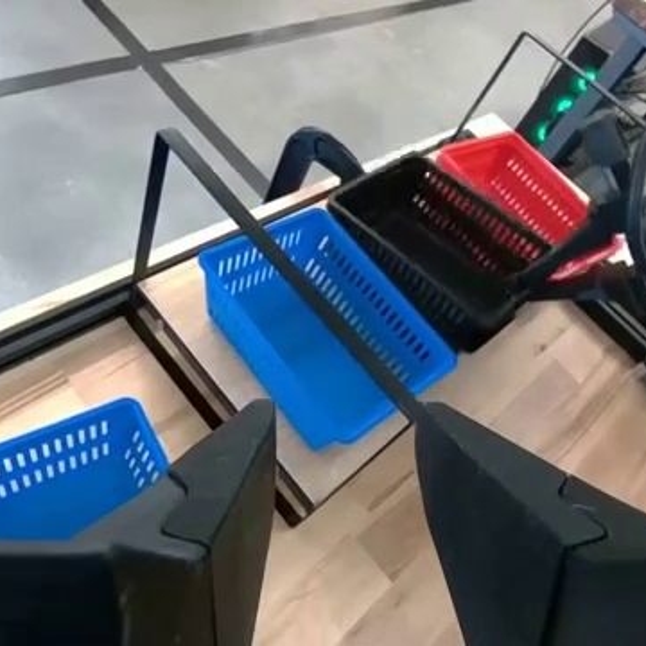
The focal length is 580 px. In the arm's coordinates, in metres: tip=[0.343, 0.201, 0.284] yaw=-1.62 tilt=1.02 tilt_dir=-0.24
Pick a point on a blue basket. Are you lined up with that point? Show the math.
Blue basket: pixel (34, 487)
Where the gripper would land if lowered vertically: below the image
Error right in the image ~ -0.099 m
Error up in the image ~ 0.086 m
Image right, in the arm's axes = (cos(yaw), sin(yaw)) = (cos(-1.62), sin(-1.62)) = (-0.049, -0.999)
Image up, in the arm's axes = (-sin(yaw), cos(yaw)) = (0.999, -0.049)
Move = error right * image right + error up * image up = -0.099 * (-0.049, -0.999) + 0.086 * (0.999, -0.049) = (0.091, 0.095) m
Target = tip + move = (0.343, 0.201) + (0.091, 0.095) = (0.434, 0.296) m
Distance to move = sqrt(0.091**2 + 0.095**2) = 0.132 m
Lined up (within 0.02 m)? 0.132 >= 0.02, so no
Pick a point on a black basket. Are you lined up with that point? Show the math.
Black basket: pixel (445, 243)
Where the gripper would land if lowered vertically: below the image
Error right in the image ~ 0.188 m
Error up in the image ~ 0.322 m
Image right, in the arm's axes = (cos(yaw), sin(yaw)) = (cos(-1.62), sin(-1.62)) = (-0.049, -0.999)
Image up, in the arm's axes = (-sin(yaw), cos(yaw)) = (0.999, -0.049)
Move = error right * image right + error up * image up = 0.188 * (-0.049, -0.999) + 0.322 * (0.999, -0.049) = (0.312, -0.204) m
Target = tip + move = (0.343, 0.201) + (0.312, -0.204) = (0.655, -0.003) m
Distance to move = sqrt(0.312**2 + (-0.204)**2) = 0.373 m
Lined up (within 0.02 m)? 0.373 >= 0.02, so no
